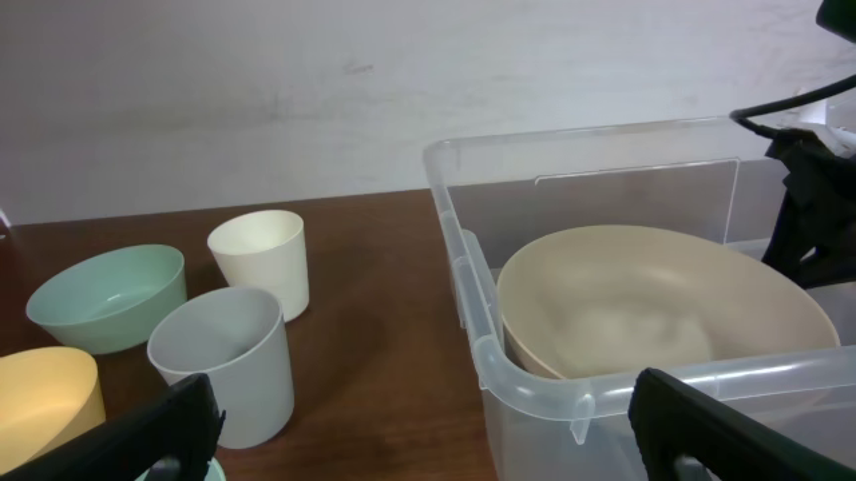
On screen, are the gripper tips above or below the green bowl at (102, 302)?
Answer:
The gripper tips appear below the green bowl at (102, 302) in the image.
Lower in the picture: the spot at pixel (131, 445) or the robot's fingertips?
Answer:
The spot at pixel (131, 445) is lower in the picture.
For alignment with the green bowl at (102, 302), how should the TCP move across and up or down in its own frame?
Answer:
The gripper should go 31.5 cm left and 16.2 cm down.
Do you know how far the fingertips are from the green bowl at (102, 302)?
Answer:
It's 44.7 cm.
